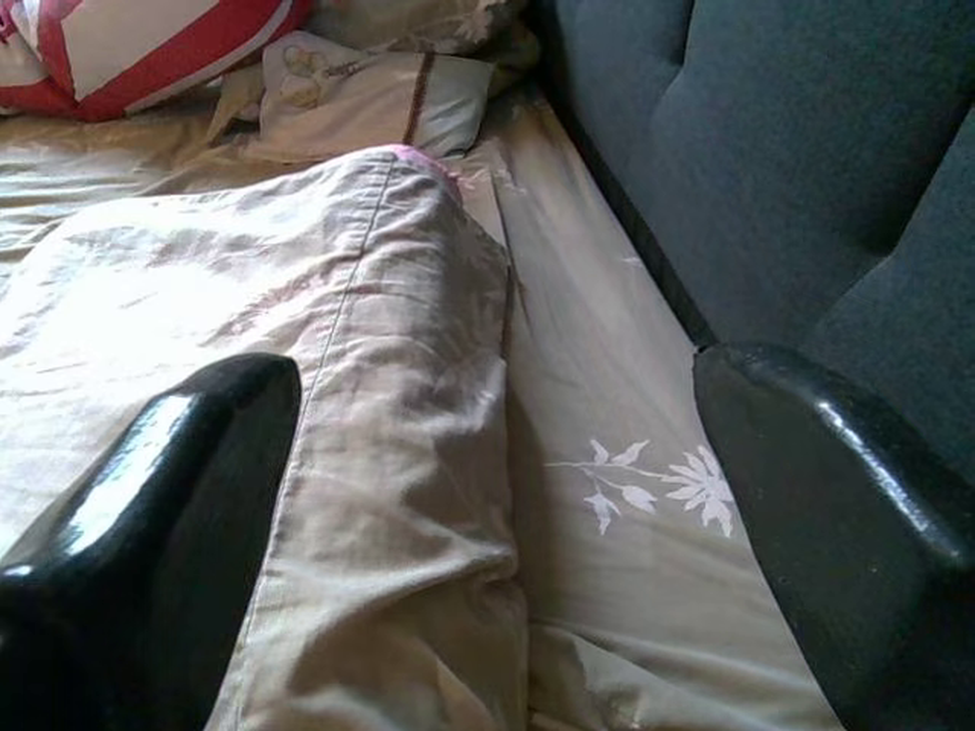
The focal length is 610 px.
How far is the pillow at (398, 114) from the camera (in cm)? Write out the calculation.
True size ≈ 27.5 cm
Endpoints: (265, 93), (479, 127)
Size in the image = √((479 − 265)² + (127 − 93)²) = 217 px
Depth = focal length × true size / size in the image = 610 × 27.5 / 217 = 77.3 cm
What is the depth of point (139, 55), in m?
0.750
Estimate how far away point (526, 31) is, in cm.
81.8
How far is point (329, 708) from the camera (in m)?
0.212
